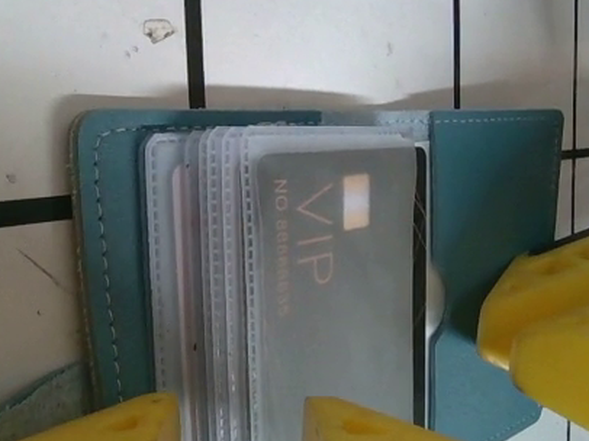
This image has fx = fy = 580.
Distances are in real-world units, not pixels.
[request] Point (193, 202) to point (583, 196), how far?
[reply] 22.4 centimetres
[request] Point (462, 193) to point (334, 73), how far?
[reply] 5.0 centimetres
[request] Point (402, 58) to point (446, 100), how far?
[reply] 2.5 centimetres
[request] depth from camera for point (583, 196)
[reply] 26.7 centimetres
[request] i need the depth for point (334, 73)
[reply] 13.7 centimetres
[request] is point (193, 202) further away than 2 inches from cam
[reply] yes
